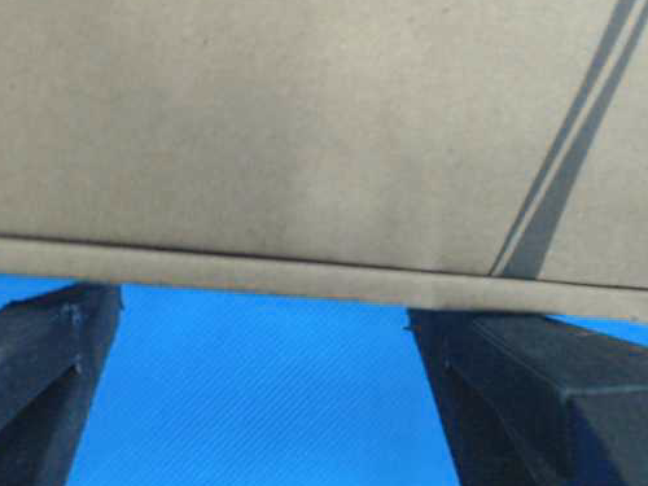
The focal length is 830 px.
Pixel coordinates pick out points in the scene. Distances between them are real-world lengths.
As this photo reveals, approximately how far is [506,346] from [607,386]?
19mm

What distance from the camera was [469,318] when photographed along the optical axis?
0.431ft

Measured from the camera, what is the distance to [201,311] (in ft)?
0.68

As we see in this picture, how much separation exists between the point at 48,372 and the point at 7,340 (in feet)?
0.04

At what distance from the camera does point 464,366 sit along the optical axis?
13.4 centimetres

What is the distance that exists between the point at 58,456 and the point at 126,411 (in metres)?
0.08

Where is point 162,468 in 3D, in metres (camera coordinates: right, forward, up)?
(-0.041, 0.209, -0.058)

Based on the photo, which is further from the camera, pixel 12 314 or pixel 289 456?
pixel 289 456

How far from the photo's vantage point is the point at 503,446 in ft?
0.44

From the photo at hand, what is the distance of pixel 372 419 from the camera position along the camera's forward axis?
21.0 centimetres

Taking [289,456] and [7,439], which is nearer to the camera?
[7,439]

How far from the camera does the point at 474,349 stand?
0.13 meters

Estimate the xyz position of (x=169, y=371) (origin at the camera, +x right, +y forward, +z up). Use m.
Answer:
(-0.040, 0.209, -0.033)

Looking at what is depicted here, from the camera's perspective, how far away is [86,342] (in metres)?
0.14

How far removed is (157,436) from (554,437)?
131 mm

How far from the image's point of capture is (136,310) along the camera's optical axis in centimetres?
20.8

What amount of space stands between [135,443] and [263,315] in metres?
0.05

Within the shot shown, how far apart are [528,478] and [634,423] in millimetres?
41

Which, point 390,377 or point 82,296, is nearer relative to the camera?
point 82,296

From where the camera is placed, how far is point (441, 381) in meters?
0.15

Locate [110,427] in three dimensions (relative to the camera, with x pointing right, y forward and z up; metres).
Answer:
(-0.055, 0.209, -0.047)
